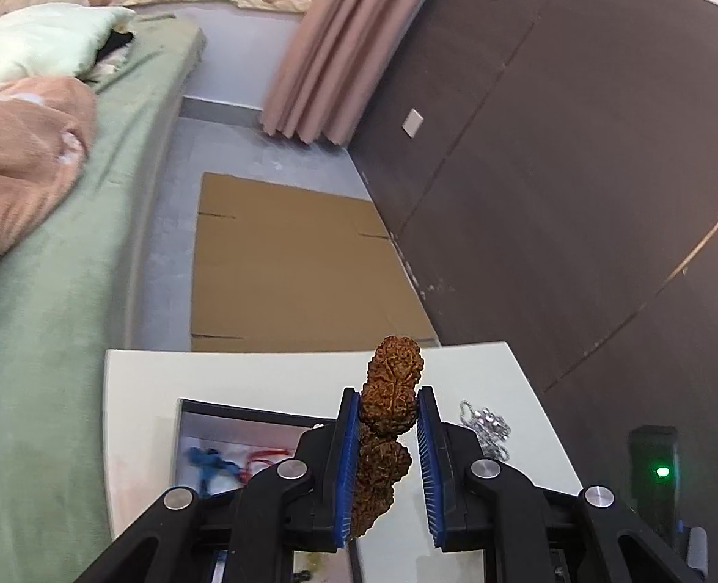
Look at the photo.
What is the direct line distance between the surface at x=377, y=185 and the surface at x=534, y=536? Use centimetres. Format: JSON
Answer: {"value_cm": 152.5}
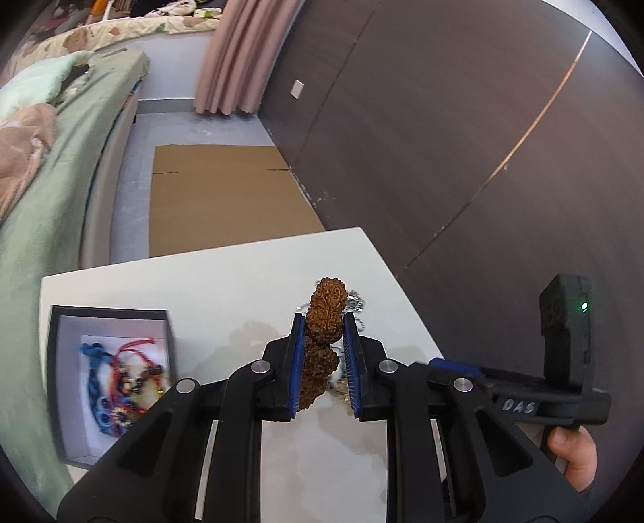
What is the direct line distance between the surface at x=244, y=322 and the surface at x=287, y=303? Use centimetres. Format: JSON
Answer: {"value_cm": 5.2}
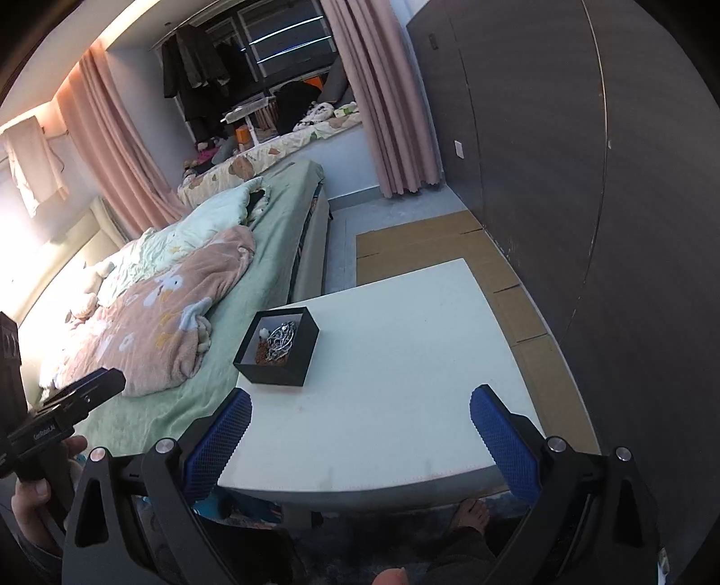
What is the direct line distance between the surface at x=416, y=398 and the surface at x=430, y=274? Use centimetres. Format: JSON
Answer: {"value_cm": 24.8}
